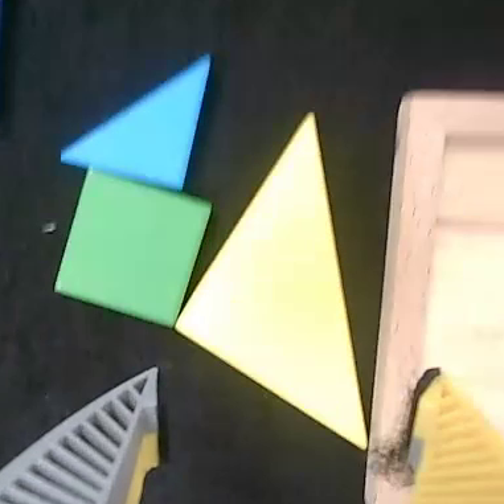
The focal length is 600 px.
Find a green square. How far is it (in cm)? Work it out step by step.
Pixel: (136, 233)
Edges: (72, 228), (193, 265)
Size in the image = √((193 − 72)² + (265 − 228)²) = 127 px
Physical size ≈ 3.4 cm
Depth = focal length × physical size ÷ size in the image = 600 × 3.4 ÷ 127 = 16.1 cm
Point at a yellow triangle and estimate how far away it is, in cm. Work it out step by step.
Pixel: (266, 310)
Edges: (186, 305), (340, 281)
Size in the image = √((340 − 186)² + (305 − 281)²) = 156 px
Physical size ≈ 4.3 cm
Depth = focal length × physical size ÷ size in the image = 600 × 4.3 ÷ 156 = 16.5 cm
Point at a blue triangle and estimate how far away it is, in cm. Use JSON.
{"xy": [143, 144], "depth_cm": 15.8}
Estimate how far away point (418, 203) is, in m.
0.16
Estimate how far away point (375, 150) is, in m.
0.17
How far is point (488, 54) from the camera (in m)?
0.16
